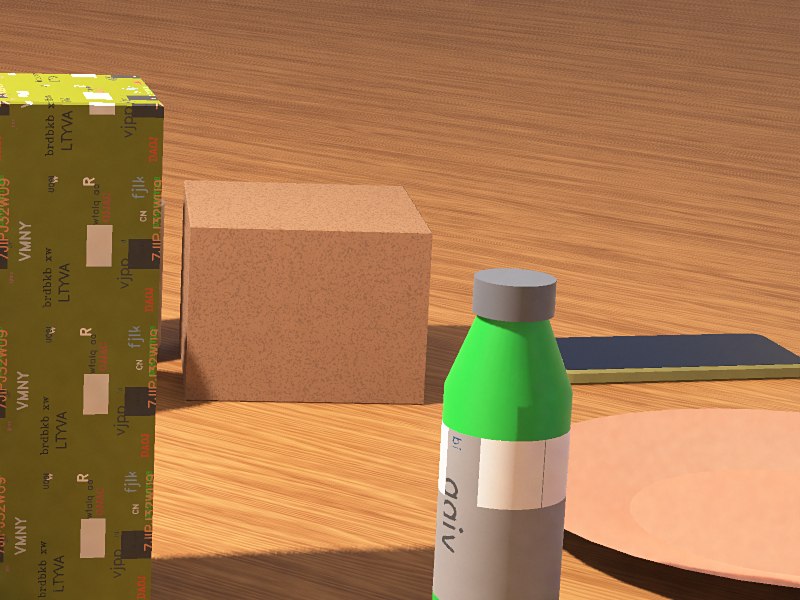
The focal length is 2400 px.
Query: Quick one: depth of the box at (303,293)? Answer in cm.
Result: It's 118 cm away.
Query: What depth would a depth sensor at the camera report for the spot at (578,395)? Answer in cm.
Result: I'd estimate 123 cm.
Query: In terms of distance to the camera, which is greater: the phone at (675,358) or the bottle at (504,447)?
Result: The phone, it's more distant.
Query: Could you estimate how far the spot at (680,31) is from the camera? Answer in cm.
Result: It's about 290 cm away.
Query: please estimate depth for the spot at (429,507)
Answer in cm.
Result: That's 104 cm.
